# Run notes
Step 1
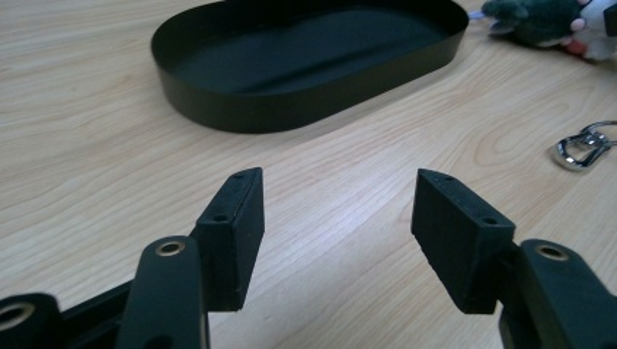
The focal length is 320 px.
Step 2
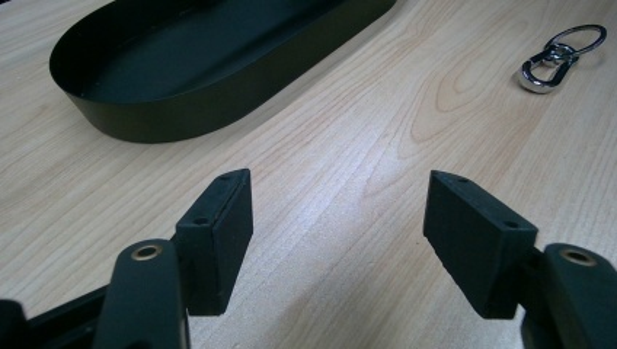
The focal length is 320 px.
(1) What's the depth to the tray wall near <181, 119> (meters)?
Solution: Around 0.175 metres
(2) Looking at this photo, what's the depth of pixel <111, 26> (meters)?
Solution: Around 0.241 metres
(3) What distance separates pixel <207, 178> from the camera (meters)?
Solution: Around 0.168 metres
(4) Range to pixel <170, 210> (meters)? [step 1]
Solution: Around 0.166 metres
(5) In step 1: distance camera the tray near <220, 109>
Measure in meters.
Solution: Around 0.196 metres
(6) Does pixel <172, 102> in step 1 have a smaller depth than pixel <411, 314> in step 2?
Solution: No
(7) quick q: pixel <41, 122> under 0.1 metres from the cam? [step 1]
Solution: No
